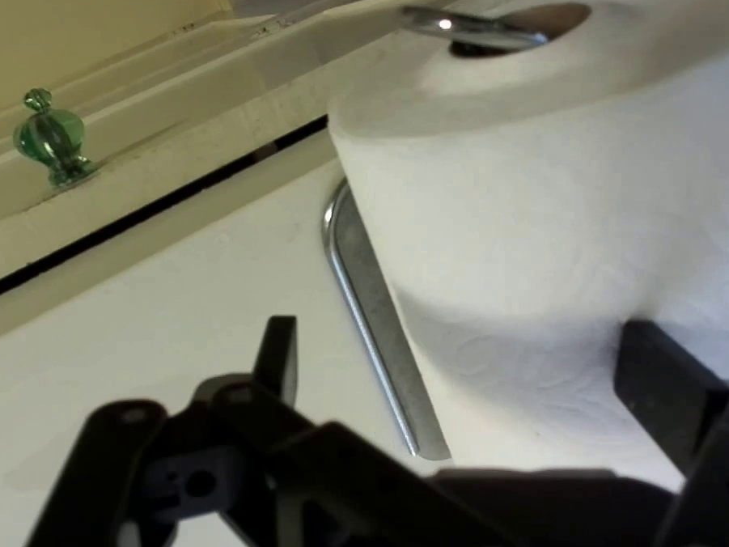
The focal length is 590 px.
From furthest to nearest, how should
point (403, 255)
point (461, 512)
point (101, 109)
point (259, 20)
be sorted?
point (259, 20), point (101, 109), point (403, 255), point (461, 512)

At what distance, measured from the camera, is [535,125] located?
0.13m

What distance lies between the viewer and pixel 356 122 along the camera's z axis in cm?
16.2

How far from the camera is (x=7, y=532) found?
0.746 feet

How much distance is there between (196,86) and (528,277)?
0.44m

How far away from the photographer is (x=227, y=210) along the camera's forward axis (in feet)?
0.79

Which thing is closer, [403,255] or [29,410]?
[403,255]

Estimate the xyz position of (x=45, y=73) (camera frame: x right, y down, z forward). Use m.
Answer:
(-0.527, -0.331, 0.961)

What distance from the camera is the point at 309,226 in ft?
0.83

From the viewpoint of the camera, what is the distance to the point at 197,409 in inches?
4.62

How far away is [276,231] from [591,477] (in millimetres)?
174

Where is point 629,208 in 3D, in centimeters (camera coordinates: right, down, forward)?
(6.1, -1.5, 14.0)

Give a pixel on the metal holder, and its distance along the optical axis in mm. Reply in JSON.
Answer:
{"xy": [378, 326], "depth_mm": 282}

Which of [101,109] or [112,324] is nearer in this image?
[112,324]

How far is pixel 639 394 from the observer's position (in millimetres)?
150

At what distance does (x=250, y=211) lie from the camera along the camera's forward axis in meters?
0.24

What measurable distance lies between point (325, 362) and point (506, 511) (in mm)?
194

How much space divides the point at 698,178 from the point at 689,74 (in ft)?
0.08
